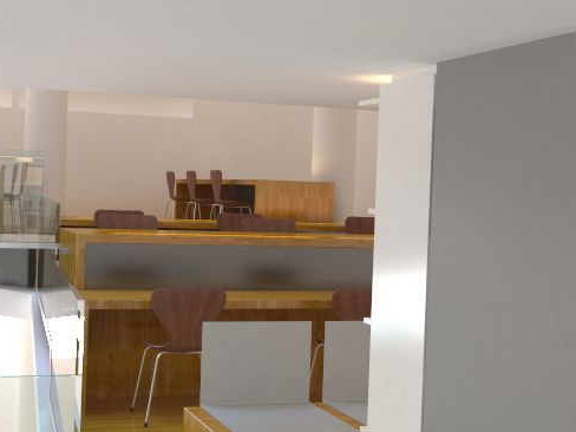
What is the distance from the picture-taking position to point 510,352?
2.38 meters

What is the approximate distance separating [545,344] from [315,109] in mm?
8215

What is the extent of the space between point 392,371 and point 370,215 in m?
10.4

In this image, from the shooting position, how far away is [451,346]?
8.65ft

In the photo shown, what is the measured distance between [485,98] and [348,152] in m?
7.78

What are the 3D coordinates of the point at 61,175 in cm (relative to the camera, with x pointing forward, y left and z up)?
(1072, 232, 42)

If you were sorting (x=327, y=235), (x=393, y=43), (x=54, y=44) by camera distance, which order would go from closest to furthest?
(x=393, y=43) < (x=54, y=44) < (x=327, y=235)

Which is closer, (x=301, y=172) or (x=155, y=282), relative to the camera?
(x=155, y=282)

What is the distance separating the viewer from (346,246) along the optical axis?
640cm

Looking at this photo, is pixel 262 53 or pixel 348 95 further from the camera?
pixel 348 95

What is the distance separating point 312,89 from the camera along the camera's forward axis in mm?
3577

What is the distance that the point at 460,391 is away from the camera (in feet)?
8.49

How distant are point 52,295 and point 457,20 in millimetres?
4272

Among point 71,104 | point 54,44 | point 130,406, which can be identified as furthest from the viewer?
point 71,104

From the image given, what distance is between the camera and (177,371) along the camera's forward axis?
6030 mm

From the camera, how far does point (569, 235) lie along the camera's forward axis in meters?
2.17

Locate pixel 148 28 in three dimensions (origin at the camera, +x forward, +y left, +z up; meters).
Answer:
(2.34, 0.31, 0.42)

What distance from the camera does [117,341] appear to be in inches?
233

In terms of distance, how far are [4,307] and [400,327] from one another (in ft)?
21.1

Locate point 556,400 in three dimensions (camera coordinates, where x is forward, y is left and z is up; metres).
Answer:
(2.21, -0.56, -0.39)

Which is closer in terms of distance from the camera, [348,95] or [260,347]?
[348,95]

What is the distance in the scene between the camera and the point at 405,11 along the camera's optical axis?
2.00 meters

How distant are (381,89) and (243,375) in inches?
61.8
